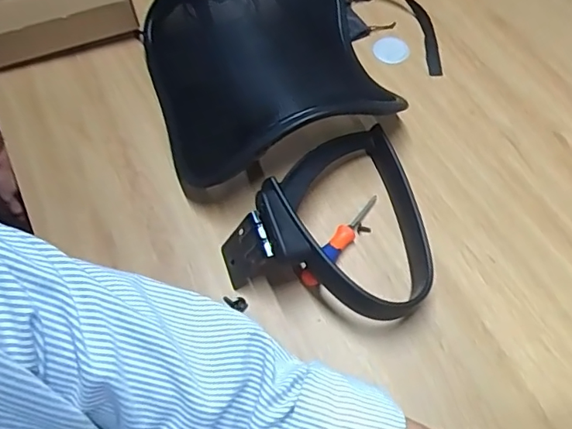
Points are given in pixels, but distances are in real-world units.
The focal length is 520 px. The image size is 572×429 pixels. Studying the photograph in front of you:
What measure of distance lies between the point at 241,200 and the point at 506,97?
1.721ft

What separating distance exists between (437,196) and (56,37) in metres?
0.74

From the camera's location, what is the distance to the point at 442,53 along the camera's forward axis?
3.291ft

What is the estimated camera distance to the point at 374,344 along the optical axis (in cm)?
73.1

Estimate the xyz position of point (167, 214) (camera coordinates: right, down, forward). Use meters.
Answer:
(-0.194, 0.001, 0.851)

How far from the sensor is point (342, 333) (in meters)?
0.74

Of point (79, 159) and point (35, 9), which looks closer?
point (79, 159)

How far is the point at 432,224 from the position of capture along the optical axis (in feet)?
2.67

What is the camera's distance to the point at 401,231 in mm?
773

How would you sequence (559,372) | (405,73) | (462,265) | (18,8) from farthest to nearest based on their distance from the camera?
(18,8) > (405,73) > (462,265) > (559,372)

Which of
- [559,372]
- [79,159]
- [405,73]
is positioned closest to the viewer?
[559,372]

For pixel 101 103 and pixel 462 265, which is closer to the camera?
pixel 462 265

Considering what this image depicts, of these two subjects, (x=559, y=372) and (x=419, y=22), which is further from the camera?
(x=419, y=22)

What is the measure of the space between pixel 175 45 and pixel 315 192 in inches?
17.66

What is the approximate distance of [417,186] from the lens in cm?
84.6

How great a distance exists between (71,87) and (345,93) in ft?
1.67

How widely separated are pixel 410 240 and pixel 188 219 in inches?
13.81

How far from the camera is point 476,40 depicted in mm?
1011

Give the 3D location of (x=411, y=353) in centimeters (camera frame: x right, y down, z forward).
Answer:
(17.5, 19.3, 71.8)

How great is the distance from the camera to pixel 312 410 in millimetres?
342

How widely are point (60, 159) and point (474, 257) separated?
27.23 inches

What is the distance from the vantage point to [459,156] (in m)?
0.88

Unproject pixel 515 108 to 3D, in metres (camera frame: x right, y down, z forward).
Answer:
(0.416, -0.193, 0.937)
